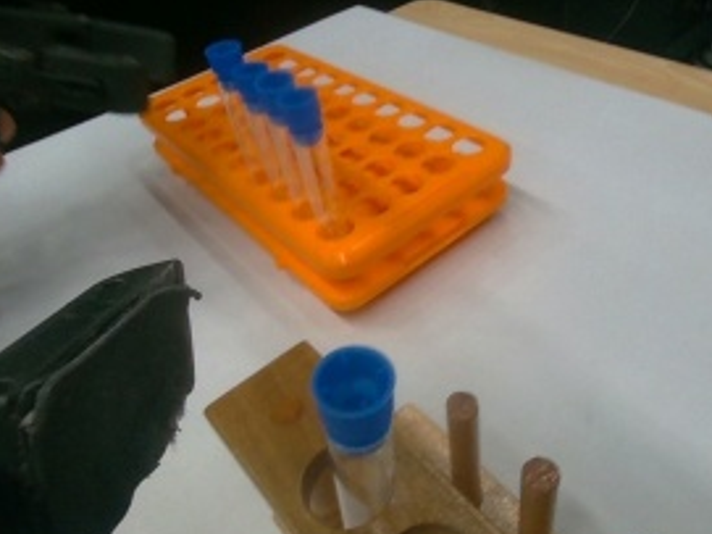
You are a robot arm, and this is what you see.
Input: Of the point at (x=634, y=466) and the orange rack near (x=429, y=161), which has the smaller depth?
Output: point at (x=634, y=466)
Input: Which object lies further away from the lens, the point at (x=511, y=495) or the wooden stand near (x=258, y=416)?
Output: point at (x=511, y=495)
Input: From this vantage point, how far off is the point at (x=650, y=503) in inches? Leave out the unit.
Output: 8
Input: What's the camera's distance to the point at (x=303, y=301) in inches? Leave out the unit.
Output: 12
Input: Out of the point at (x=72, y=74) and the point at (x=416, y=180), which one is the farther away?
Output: point at (x=416, y=180)
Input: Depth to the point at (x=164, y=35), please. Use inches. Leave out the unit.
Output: 12
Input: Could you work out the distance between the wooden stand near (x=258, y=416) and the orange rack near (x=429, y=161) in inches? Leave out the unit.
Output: 7
